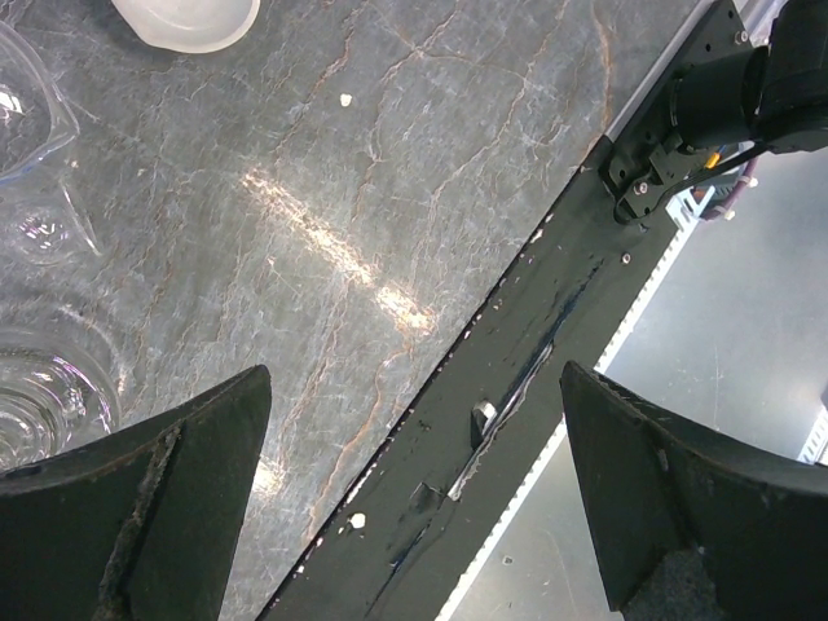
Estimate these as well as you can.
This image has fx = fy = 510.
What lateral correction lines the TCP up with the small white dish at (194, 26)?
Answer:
10.0 centimetres left
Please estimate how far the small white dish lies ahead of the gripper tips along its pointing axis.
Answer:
16.3 centimetres
